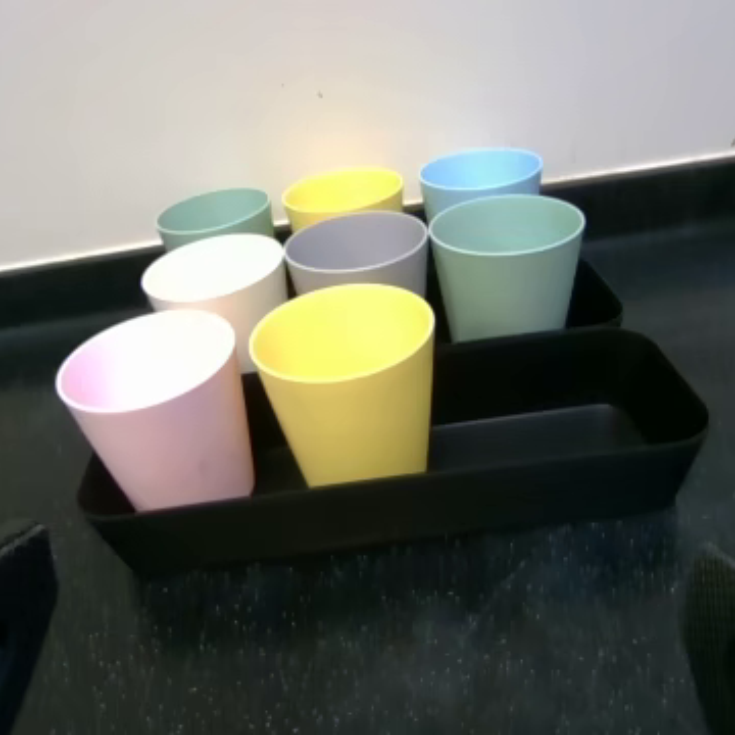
Does a leftward nudge carry the black tray located at (572, 417) toward the centre or away from the centre of the image?

Toward the centre.

If the pink cup located at (186, 460) tows the yellow cup located at (339, 346) behind it, which way is the pair heading in the image, right or left?

Left.

Which direction should the pink cup located at (186, 460) be nudged, right or left, to bring it sideways toward the yellow cup located at (339, 346) in the picture?

Right.

Would turning the camera right reduce the error in centring the black tray located at (572, 417)?

Yes.

